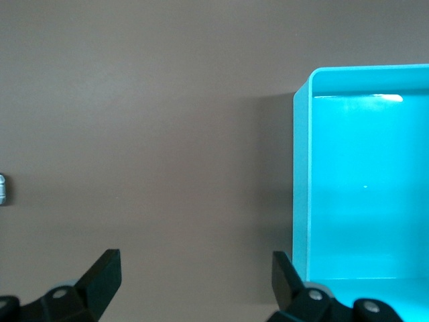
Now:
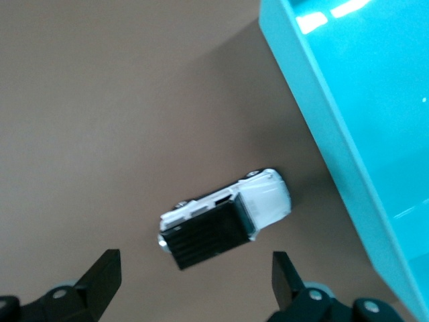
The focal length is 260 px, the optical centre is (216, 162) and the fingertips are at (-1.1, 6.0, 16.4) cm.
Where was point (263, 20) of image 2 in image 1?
[295, 97]
